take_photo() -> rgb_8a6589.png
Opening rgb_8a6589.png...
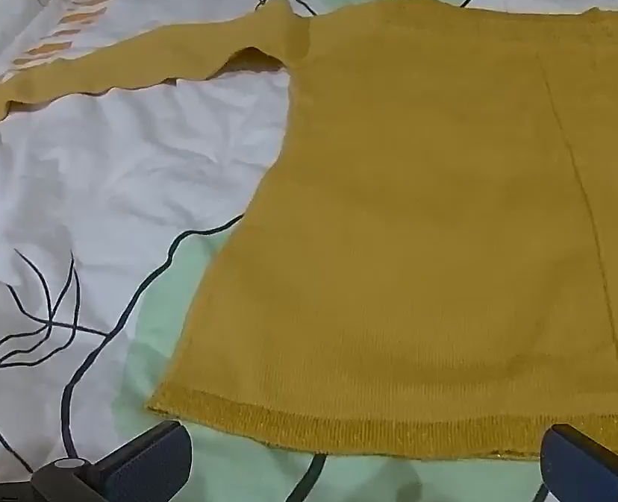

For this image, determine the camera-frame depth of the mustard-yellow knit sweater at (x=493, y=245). 27.3 centimeters
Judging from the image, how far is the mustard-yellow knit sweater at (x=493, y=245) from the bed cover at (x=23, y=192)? 30.8 centimeters
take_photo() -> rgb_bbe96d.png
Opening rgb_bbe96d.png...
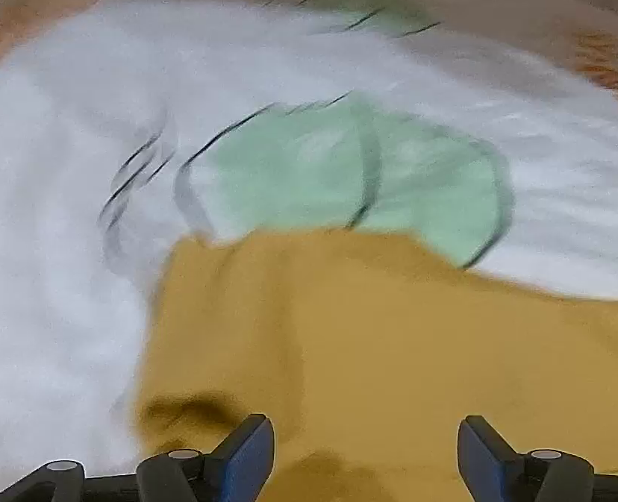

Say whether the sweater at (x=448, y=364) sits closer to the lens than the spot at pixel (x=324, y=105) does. Yes
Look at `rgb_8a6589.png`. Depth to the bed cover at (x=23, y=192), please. 35.5 centimeters
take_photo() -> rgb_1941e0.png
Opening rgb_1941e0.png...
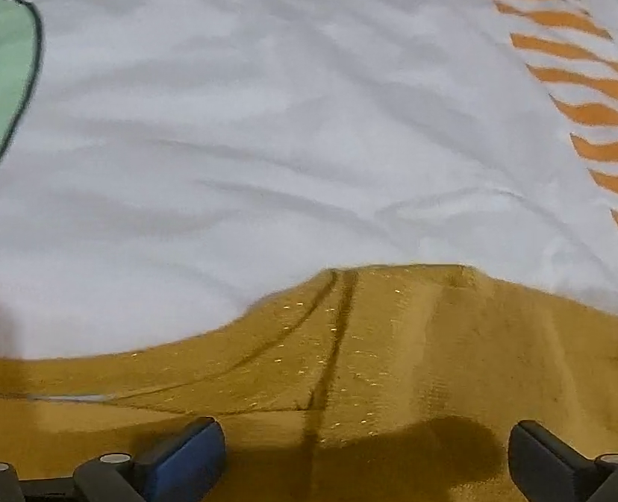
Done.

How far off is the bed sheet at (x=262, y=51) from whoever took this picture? 23.7 centimeters
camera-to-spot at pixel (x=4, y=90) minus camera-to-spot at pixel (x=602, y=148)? -6.2 centimeters
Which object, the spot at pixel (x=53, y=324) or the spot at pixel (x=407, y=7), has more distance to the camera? The spot at pixel (x=407, y=7)
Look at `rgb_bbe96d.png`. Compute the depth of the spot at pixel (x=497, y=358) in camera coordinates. 23.7 centimeters
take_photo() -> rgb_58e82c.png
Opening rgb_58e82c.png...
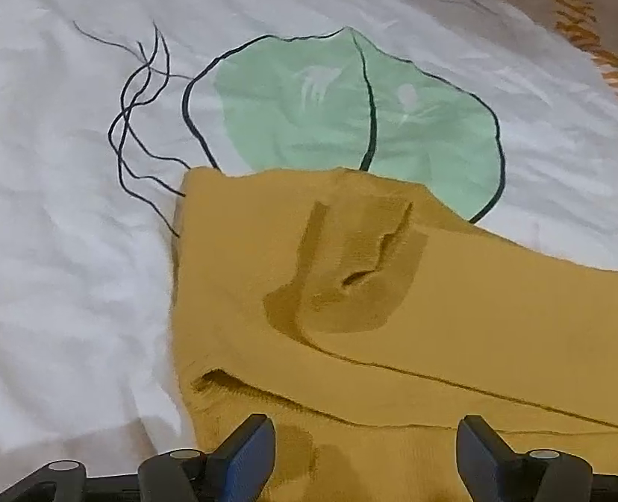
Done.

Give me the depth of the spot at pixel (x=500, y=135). 40.0 centimeters
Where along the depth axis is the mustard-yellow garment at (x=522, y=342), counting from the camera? 24.5 centimeters
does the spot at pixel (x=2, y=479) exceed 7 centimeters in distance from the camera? Yes
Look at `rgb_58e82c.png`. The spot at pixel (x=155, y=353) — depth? 19.8 centimeters
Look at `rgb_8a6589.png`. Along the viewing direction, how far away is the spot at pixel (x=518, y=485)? 18.1 centimeters
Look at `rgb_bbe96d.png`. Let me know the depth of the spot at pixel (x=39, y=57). 47.6 centimeters
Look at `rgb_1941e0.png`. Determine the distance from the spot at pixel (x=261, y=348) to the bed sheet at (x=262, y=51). 14.1 centimeters
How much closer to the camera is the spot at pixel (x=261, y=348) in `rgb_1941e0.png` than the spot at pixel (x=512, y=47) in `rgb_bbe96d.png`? 57.1 centimeters
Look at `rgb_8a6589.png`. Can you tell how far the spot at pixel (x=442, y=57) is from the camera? 42.3 centimeters
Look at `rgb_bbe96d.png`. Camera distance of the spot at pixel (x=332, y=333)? 24.1 centimeters
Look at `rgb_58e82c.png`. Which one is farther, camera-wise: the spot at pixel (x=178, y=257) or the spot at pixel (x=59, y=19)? The spot at pixel (x=59, y=19)
